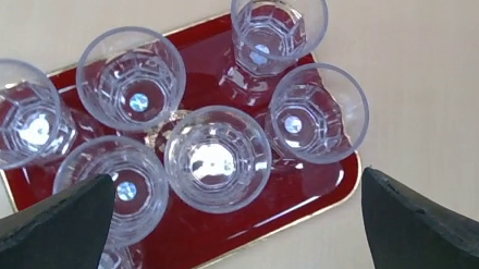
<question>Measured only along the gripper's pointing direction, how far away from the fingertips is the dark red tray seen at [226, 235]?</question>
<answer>6.1 cm.</answer>
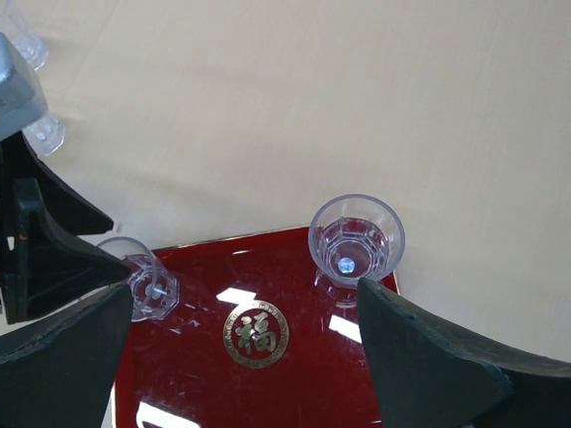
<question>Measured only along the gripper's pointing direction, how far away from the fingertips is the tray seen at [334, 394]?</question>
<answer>2.1 cm.</answer>
